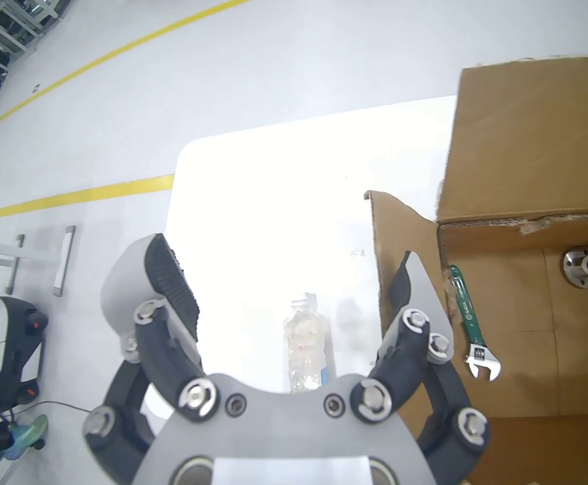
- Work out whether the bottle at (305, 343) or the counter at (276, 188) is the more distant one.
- The counter, by depth.
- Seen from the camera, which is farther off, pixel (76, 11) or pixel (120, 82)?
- pixel (76, 11)
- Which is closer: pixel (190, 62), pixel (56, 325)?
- Pixel (56, 325) is closer.
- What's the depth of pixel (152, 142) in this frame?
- About 1.49 metres.
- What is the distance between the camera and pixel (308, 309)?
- It's roughly 0.38 metres from the lens.
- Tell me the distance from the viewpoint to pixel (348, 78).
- 1.21 metres.
